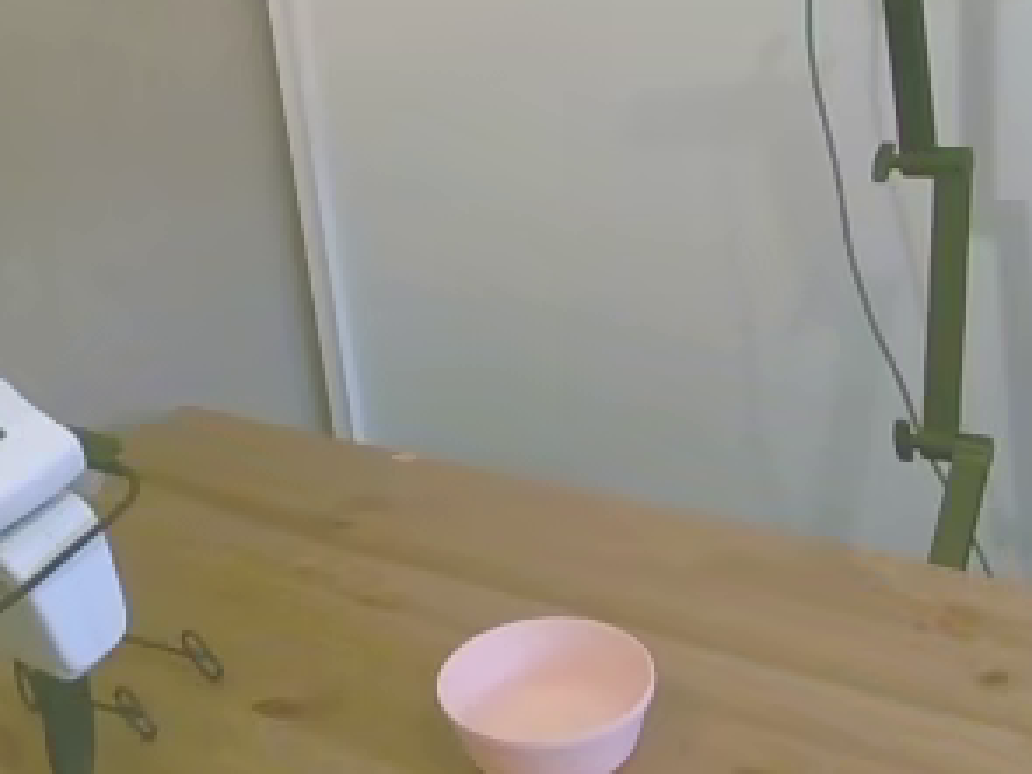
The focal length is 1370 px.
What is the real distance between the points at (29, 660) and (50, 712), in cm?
3.0
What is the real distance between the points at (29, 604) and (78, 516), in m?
0.042
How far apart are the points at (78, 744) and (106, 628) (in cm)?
9.7
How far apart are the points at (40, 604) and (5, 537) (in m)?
0.033
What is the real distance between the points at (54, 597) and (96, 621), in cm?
2.7
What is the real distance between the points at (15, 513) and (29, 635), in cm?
6.7
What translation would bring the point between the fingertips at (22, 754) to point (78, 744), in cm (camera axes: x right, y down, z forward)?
3.8, -2.0, -4.0
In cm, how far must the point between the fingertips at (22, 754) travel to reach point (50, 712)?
8.2
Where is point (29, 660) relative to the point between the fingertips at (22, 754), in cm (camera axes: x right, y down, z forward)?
2.3, -7.1, -7.3
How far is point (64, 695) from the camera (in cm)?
65.6
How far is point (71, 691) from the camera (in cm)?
66.0
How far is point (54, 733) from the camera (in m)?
0.657
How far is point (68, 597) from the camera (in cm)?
59.9
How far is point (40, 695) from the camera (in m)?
0.649
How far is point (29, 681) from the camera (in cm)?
65.0
